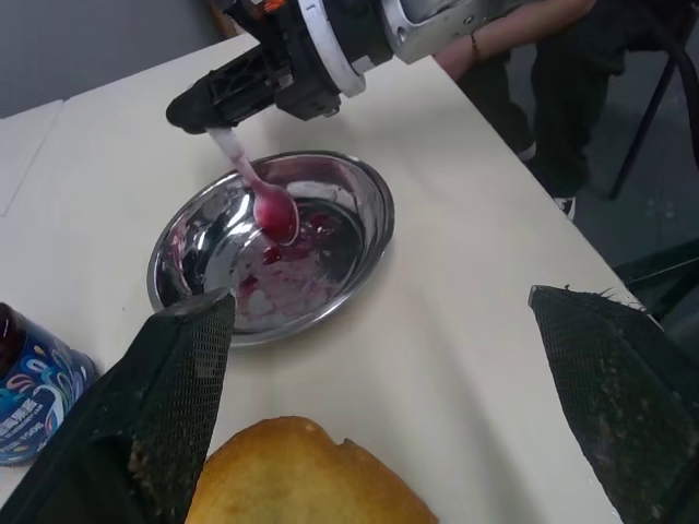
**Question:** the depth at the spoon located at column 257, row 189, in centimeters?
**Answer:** 25.0 cm

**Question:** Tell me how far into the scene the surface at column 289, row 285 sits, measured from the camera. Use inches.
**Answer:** 8.9 in

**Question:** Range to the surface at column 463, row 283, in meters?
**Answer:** 0.206 m

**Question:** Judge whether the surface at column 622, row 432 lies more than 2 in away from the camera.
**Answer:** Yep

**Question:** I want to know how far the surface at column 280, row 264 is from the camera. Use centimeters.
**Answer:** 23.7 cm

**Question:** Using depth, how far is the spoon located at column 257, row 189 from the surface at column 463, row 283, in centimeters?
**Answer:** 12.8 cm

